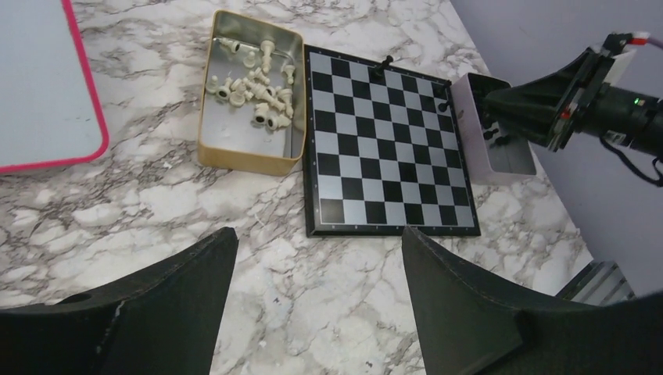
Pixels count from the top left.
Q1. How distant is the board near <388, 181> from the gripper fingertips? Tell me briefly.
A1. Roughly 34.2 cm.

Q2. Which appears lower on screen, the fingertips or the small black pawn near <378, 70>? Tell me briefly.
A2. In the image, the fingertips appear lower than the small black pawn near <378, 70>.

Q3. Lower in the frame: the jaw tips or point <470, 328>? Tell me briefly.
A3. Point <470, 328> is lower in the frame.

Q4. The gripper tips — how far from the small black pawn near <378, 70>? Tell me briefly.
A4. Around 43.6 cm, I'd say.

